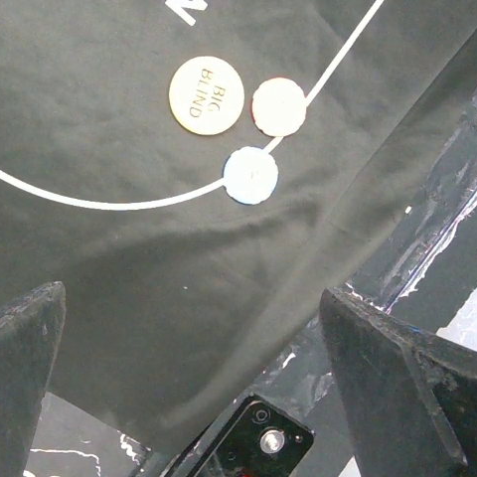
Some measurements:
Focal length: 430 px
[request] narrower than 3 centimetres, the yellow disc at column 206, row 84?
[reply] nope
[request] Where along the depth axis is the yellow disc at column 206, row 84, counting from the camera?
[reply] 28.6 centimetres
